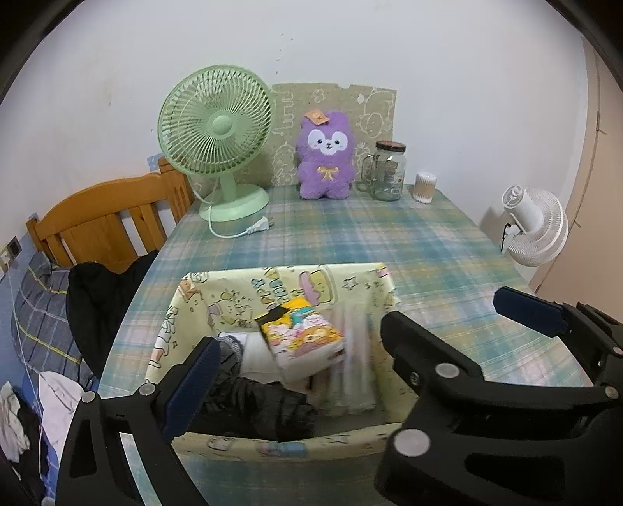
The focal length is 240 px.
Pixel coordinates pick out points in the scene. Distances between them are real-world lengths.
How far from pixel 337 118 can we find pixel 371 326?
49.4 centimetres

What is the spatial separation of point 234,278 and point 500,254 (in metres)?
0.501

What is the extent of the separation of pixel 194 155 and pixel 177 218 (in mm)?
321

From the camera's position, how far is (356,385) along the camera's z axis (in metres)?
0.174

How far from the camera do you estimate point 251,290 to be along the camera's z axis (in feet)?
0.722

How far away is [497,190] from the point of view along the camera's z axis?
0.660 meters

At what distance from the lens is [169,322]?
16.9 centimetres

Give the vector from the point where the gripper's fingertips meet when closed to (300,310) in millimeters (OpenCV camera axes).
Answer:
(-12, -3, 72)

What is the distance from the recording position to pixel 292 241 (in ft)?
1.378

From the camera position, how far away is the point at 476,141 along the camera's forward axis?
543 millimetres

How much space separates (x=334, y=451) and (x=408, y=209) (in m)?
0.524

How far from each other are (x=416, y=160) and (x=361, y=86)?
267 millimetres

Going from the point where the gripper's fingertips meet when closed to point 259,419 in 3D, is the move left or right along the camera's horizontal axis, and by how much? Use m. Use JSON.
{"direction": "left", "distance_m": 0.036}

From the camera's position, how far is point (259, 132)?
382 millimetres

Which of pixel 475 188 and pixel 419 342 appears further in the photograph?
pixel 475 188

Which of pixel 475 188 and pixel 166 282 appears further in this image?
pixel 475 188

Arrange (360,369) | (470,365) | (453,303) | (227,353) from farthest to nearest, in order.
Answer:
1. (453,303)
2. (227,353)
3. (360,369)
4. (470,365)

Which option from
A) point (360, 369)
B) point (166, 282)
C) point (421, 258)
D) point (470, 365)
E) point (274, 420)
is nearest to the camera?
point (470, 365)

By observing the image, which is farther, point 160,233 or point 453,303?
point 160,233

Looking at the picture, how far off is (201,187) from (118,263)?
0.473m

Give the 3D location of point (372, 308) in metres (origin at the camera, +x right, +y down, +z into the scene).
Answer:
(0.057, 0.036, 0.228)

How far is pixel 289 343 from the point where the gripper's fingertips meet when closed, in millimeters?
47

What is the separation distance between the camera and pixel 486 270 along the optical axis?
357mm

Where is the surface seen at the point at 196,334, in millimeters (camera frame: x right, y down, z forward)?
(-114, 60, 206)

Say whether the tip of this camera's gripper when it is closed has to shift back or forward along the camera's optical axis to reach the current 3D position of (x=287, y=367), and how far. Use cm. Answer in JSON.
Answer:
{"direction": "forward", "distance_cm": 2.5}

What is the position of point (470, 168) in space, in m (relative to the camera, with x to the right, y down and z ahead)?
(0.509, -0.340, 0.607)

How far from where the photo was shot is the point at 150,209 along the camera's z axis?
22.63 inches
